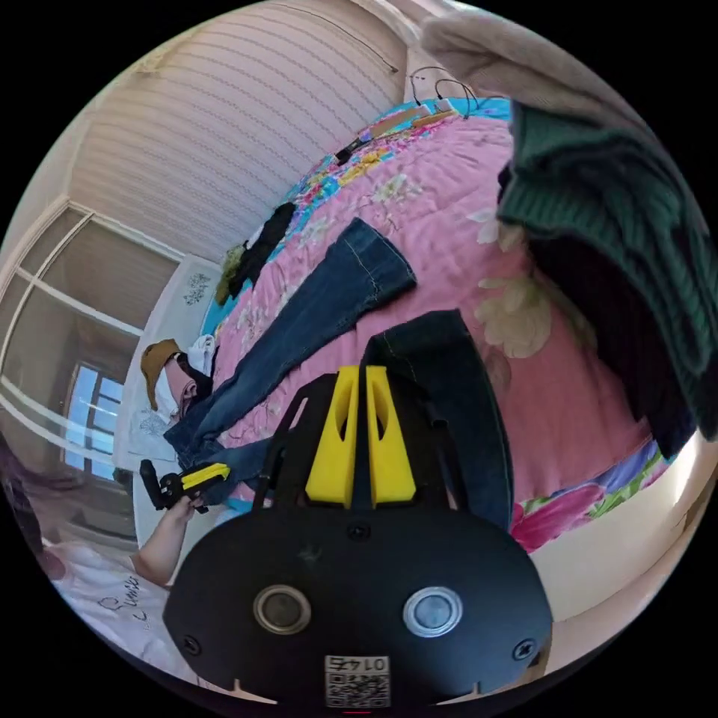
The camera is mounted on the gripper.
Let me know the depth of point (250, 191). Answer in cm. 126.0
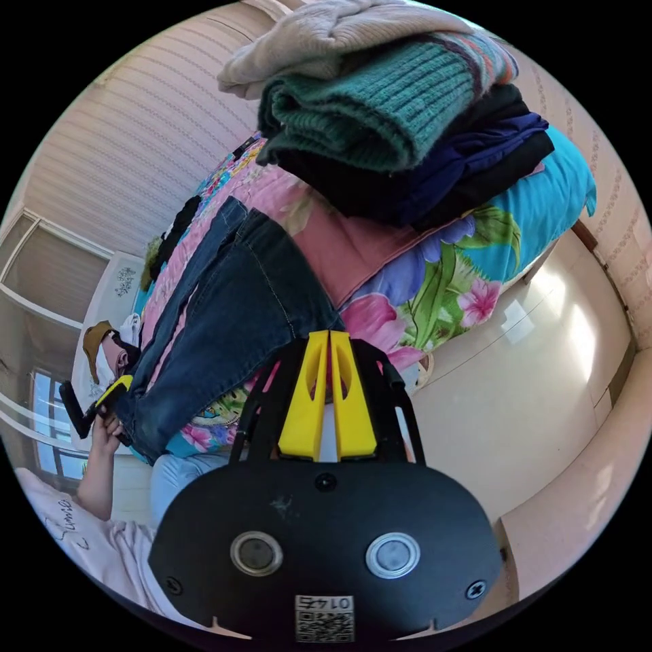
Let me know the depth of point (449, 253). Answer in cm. 16.5
